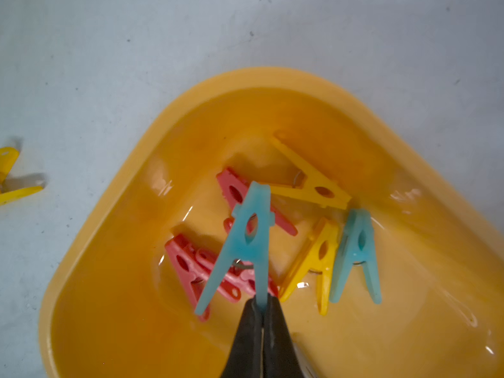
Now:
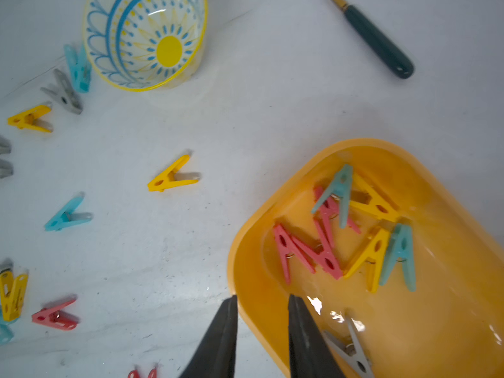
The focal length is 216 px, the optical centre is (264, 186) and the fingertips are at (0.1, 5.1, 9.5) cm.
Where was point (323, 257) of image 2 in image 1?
[245, 279]
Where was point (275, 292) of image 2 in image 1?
[187, 335]
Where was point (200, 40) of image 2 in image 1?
out of view
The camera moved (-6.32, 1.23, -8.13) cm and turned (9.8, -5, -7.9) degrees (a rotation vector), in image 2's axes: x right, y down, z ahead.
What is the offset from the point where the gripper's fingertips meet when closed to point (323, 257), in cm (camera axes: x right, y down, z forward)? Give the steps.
In image 1: (245, 279)
Lens distortion: small
Corrected for the turn = (245, 279) rotated by (-9.8, 5, 7.9) degrees = (247, 323)
Shift in x = 247 − 323 = -76 px
Pixels from centre = 247 − 264 = -17 px
Depth = (focal length × move right − pixels from centre × move ahead) ÷ shift = (216 × (-6.32) − (-17) × (-8.13)) ÷ (-76) = (-1365.12 − 138.21) ÷ (-76) = -1503.33 ÷ (-76) = 19.8 cm
Right of the camera ≈ 5.5 cm
Down from the camera ≈ 6.1 cm
From the fingertips = (right, down, depth) − fingertips = (5.5, 6.1, 19.8) − (0.1, 5.1, 9.5) = (5.4, 1.0, 10.3) cm
Is that point where the fingertips would close? no
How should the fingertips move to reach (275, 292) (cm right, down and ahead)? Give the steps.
In image 1: (187, 335)
Lens distortion: small
Corrected for the turn = (187, 335) rotated by (-9.8, 5, 7.9) degrees = (174, 378)
Shift in x = 174 − 275 = -101 px
Pixels from centre = 174 − 264 = -90 px
Depth = (focal length × move right − pixels from centre × move ahead) ÷ shift = (216 × (-6.32) − (-90) × (-8.13)) ÷ (-101) = (-1365.12 − 731.7) ÷ (-101) = -2096.82 ÷ (-101) = 20.8 cm
Right of the camera ≈ 1.1 cm
Down from the camera ≈ 9.5 cm
From the fingertips = (right, down, depth) − fingertips = (1.1, 9.5, 20.8) − (0.1, 5.1, 9.5) = (1.0, 4.4, 11.3) cm
Is that point where the fingertips would close? no
